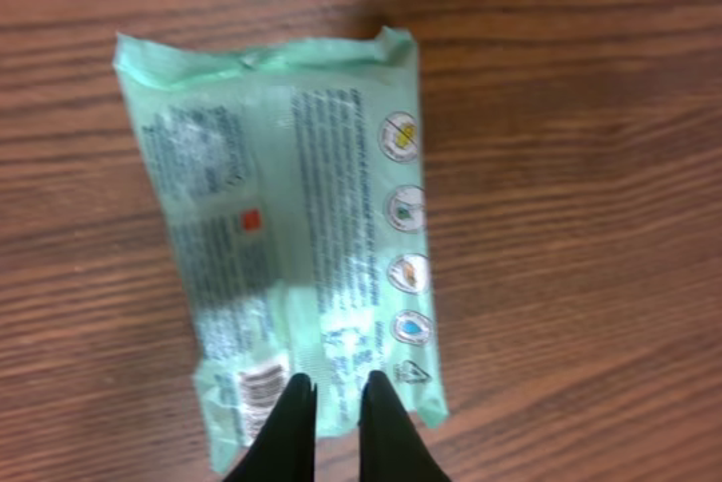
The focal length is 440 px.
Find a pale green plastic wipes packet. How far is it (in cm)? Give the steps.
Pixel: (292, 213)
Edges: (174, 254), (423, 197)
Size in the image = sqrt((423 - 174)**2 + (254 - 197)**2) = 255 px
Actual size ~ 6.8 cm
Depth = focal length * actual size / size in the image = 440 * 6.8 / 255 = 11.7 cm
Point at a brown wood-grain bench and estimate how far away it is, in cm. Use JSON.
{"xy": [599, 201], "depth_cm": 15.8}
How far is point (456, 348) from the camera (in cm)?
15.9
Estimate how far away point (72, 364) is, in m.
0.137
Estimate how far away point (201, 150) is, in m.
0.108
